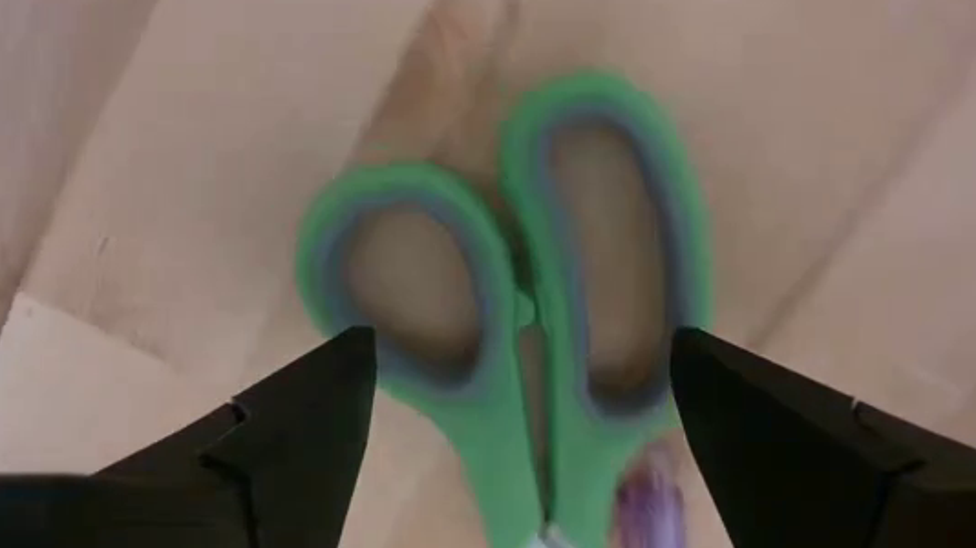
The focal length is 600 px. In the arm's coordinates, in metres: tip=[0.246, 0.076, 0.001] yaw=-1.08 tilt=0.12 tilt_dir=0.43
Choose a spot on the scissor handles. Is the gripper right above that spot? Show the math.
Scissor handles: pixel (507, 289)
Where the gripper would land: (528, 332)
Offset right in the picture ~ -0.005 m
Offset up in the picture ~ 0.010 m
Picture right, in the arm's axes = (cos(yaw), sin(yaw)) = (cos(-1.08), sin(-1.08)) = (0.471, -0.882)
Picture up, in the arm's axes = (-sin(yaw), cos(yaw)) = (0.882, 0.471)
Move = offset right * picture right + offset up * picture up = -0.005 * (0.471, -0.882) + 0.010 * (0.882, 0.471) = (0.006, 0.009) m
New position = tip + move = (0.246, 0.076) + (0.006, 0.009) = (0.252, 0.085) m
Length of the move = sqrt(0.006**2 + 0.009**2) = 0.011 m
Lined up (within 0.02 m)? 0.011 < 0.02, so yes
